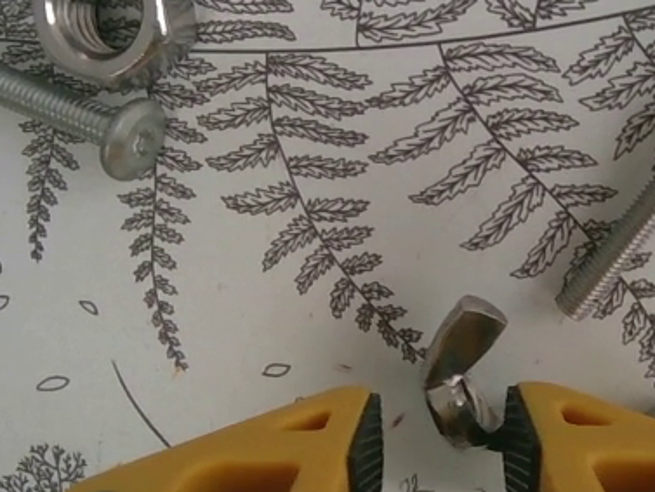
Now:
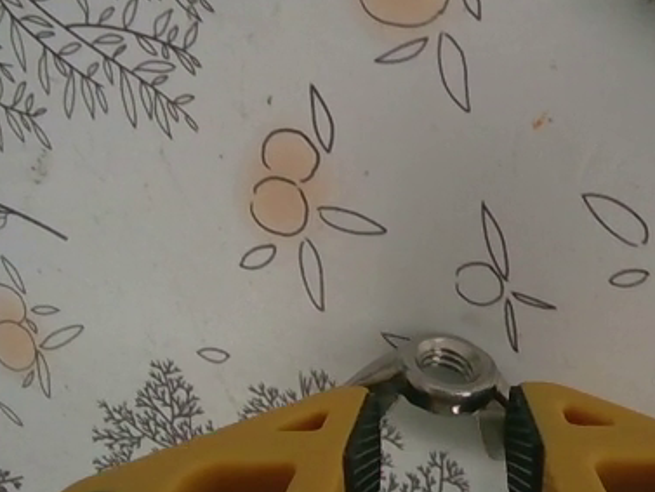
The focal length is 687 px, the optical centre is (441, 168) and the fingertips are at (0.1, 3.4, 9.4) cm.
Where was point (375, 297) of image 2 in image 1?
out of view
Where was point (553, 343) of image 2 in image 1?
out of view
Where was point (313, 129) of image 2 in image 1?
out of view
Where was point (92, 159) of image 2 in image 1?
out of view
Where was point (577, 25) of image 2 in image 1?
out of view
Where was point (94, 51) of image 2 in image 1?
out of view
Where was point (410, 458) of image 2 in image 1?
out of view
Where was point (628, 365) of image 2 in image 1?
[12, 379]
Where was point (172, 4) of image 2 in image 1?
out of view
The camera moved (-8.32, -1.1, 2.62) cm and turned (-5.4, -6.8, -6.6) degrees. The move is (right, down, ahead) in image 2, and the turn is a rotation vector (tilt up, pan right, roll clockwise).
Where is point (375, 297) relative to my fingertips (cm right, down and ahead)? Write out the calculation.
Same point in image 1: out of view, so can't triangulate
Depth by eye ≈ 10.0 cm
Right of the camera = (x - centre x) × depth / focal length = (375 - 441) × 10.0 / 687 = -1.0 cm
Down from the camera = (y - centre y) × depth / focal length = (297 - 168) × 10.0 / 687 = 1.9 cm
Offset = (right, down, depth) - fingertips = (-1.0, 1.9, 10.0) - (0.1, 3.4, 9.4) = (-1.1, -1.5, 0.6) cm
Between the fingers? maybe
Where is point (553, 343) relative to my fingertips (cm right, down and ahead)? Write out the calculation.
Same point in image 1: out of view, so can't triangulate
Depth by eye ≈ 9.4 cm
Right of the camera = (x - centre x) × depth / focal length = (553 - 441) × 9.4 / 687 = 1.5 cm
Down from the camera = (y - centre y) × depth / focal length = (343 - 168) × 9.4 / 687 = 2.4 cm
Offset = (right, down, depth) - fingertips = (1.5, 2.4, 9.4) - (0.1, 3.4, 9.4) = (1.4, -1.0, 0.0) cm
Between the fingers? maybe
